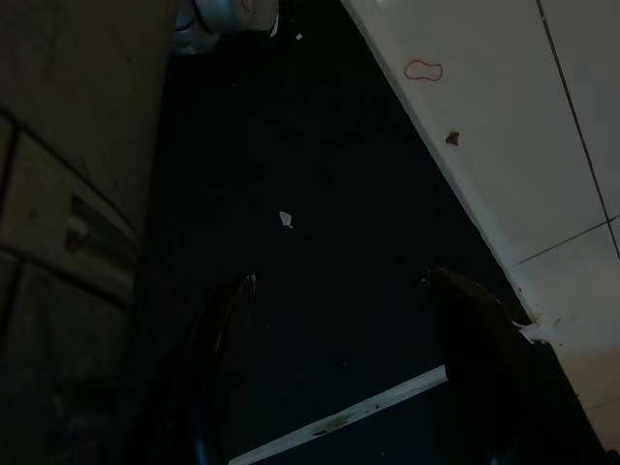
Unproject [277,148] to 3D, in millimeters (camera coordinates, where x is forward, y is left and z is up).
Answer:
(337, 28, 68)

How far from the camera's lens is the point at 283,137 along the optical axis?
33.4 centimetres

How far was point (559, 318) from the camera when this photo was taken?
44.6cm

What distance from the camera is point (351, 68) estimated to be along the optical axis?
1.049 feet

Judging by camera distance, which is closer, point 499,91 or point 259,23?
point 259,23

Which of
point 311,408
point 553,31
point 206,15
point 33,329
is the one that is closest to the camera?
point 33,329

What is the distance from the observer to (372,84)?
326 mm

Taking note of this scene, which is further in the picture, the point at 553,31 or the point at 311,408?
the point at 311,408

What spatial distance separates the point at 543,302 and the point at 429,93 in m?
0.27

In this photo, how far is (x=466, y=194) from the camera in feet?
1.24

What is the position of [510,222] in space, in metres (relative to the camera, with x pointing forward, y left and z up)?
(0.396, -0.202, 0.006)

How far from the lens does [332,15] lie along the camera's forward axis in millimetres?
307

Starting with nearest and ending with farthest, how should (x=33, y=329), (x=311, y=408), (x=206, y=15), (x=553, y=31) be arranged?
(x=33, y=329), (x=206, y=15), (x=553, y=31), (x=311, y=408)

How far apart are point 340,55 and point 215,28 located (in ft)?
0.38

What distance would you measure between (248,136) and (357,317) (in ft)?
0.68

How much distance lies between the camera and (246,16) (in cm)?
24.6

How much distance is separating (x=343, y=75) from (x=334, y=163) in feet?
0.24

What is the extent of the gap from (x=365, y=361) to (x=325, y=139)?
23.8 centimetres

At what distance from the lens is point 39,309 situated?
70 millimetres

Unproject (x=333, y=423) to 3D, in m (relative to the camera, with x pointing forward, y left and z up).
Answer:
(0.450, -0.027, -0.225)

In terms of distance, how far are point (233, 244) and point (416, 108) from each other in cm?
20.3

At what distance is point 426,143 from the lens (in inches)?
13.57

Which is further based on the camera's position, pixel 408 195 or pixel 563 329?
pixel 563 329
